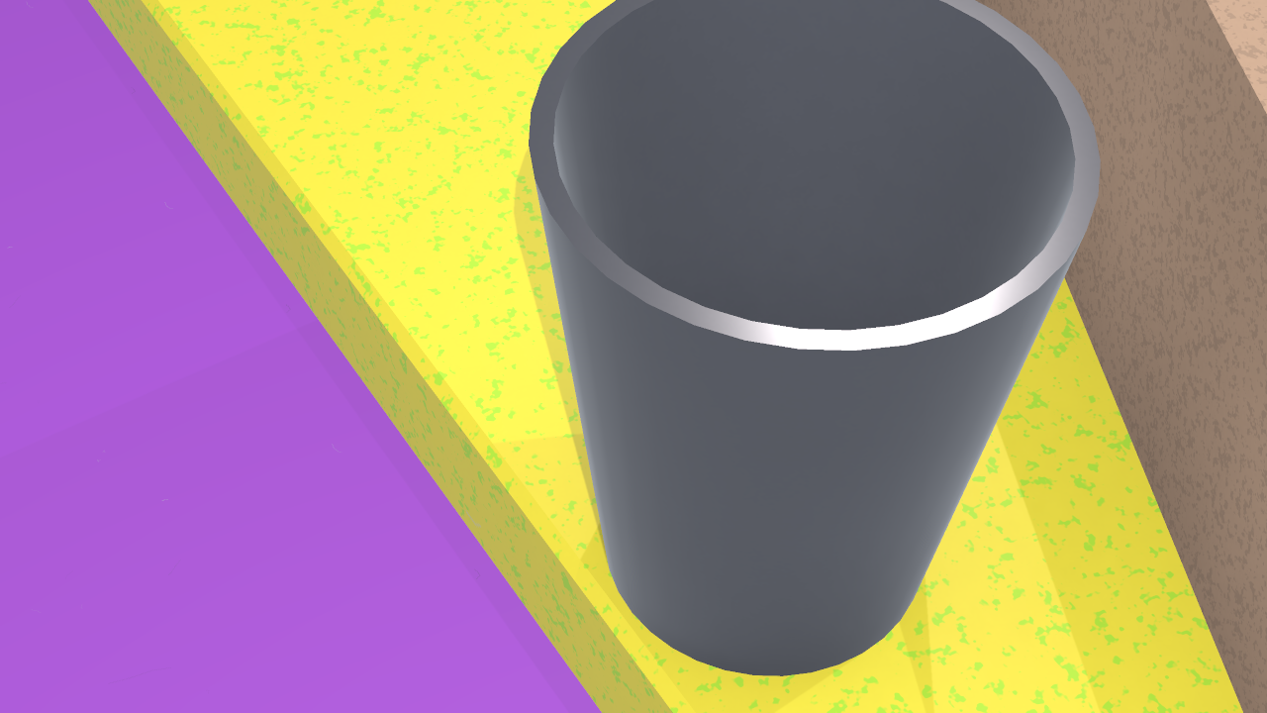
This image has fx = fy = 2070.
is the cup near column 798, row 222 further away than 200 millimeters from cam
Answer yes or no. yes
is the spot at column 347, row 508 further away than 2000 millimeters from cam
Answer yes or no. no
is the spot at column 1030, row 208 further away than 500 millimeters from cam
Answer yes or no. no
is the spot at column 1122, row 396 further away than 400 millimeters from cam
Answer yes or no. no
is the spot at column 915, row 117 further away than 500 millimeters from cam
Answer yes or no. no
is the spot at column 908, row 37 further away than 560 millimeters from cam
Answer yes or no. no
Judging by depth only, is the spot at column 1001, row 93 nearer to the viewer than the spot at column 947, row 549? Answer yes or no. yes
